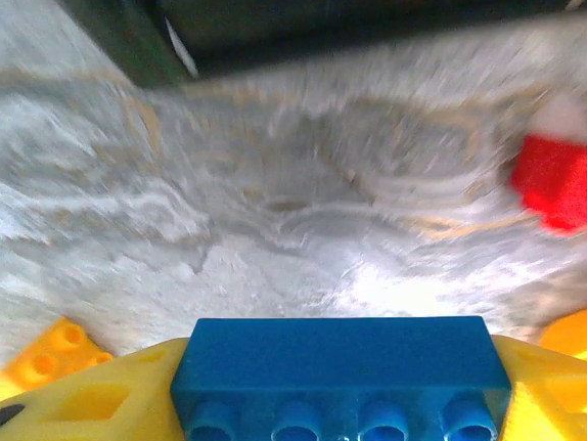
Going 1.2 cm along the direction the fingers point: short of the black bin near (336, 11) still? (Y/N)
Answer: Y.
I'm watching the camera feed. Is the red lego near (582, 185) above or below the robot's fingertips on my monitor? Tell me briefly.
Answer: The red lego near (582, 185) appears above the robot's fingertips in the picture.
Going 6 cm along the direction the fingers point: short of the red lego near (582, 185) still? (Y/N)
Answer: N.
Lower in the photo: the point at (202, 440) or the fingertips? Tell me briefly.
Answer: In the photo, the point at (202, 440) appears lower than the fingertips.
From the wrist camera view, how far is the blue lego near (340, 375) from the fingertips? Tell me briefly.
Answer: Around 1.9 cm, I'd say.
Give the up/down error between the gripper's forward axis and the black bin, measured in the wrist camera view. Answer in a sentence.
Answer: Moving 7.3 cm up aligns it.
